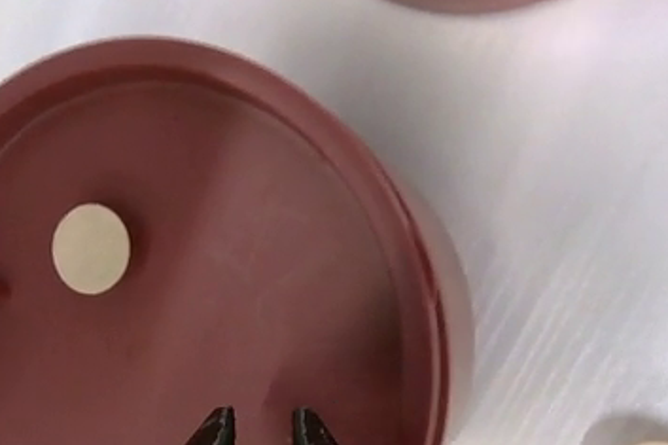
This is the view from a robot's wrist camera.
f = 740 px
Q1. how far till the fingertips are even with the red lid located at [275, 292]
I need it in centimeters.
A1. 3.1 centimeters

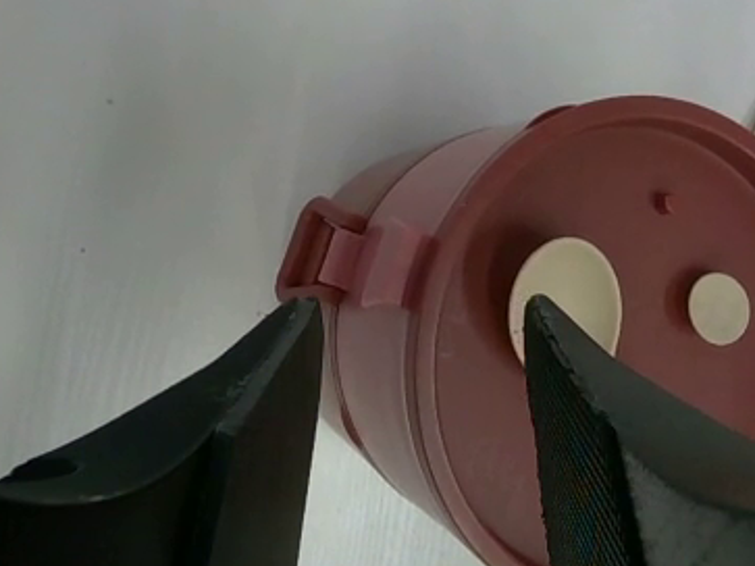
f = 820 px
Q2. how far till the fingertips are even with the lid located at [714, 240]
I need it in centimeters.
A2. 6.9 centimeters

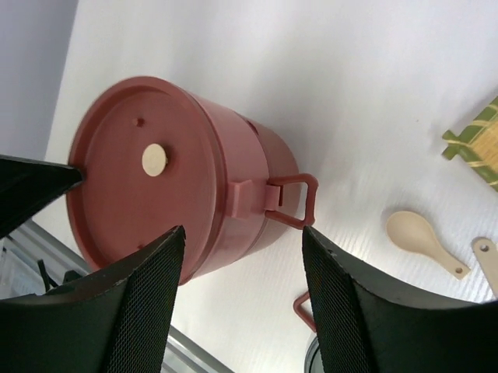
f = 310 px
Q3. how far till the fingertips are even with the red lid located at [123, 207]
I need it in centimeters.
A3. 4.8 centimeters

